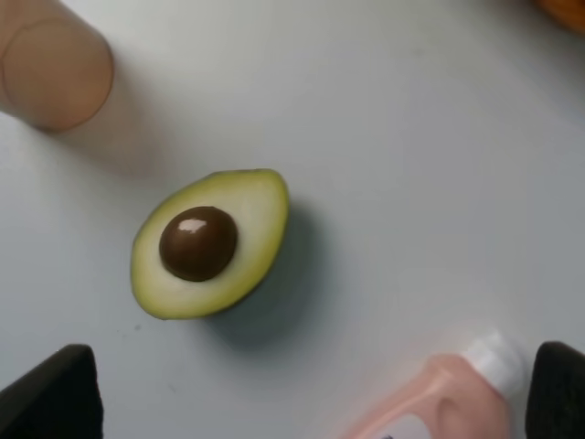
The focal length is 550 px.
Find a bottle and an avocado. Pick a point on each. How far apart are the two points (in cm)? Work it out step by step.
Bottle: pixel (440, 402), depth ~ 24.5 cm
Avocado: pixel (209, 242), depth ~ 23.7 cm
Difference across the image ~ 12.3 cm
Depth difference = 24.5 - 23.7 = 0.8 cm
Total distance = sqrt(difference across the image**2 + depth difference**2) = sqrt(12.3**2 + 0.8**2) = 12.3 cm
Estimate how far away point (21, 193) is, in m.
0.307
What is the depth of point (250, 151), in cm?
29.3
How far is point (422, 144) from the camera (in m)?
0.281
